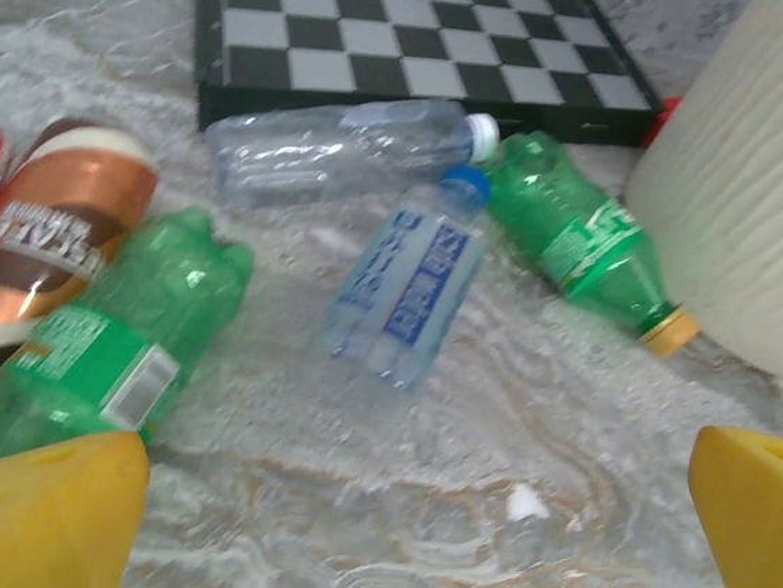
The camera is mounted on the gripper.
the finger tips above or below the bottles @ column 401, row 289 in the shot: Below
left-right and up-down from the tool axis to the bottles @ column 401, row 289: Left: 0.6 centimeters, then down: 5.2 centimeters
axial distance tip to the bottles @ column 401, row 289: 15.5 centimeters
